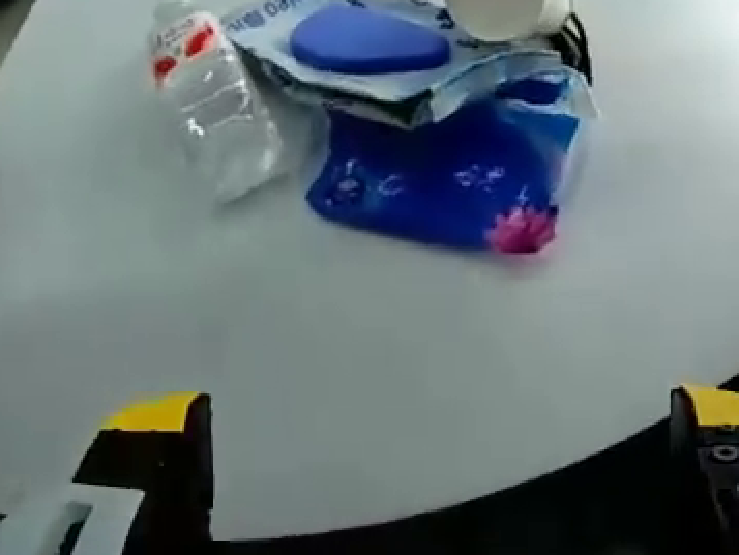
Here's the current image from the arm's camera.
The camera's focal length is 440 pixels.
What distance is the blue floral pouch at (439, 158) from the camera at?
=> 21.3 cm
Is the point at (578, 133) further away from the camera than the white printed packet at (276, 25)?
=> nope
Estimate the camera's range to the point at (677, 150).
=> 22.1 cm
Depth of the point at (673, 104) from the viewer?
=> 23.2 cm
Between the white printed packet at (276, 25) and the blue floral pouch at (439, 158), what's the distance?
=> 16.3 cm
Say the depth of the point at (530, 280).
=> 21.0 cm
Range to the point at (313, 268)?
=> 22.6 cm
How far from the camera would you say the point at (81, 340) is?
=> 22.9 cm
